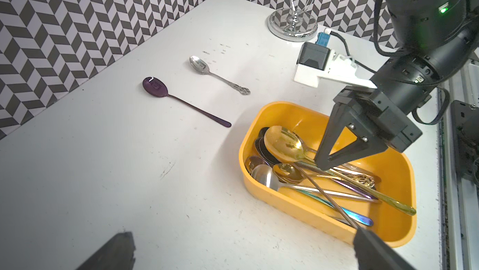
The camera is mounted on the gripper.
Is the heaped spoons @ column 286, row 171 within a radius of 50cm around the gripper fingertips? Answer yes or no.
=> Yes.
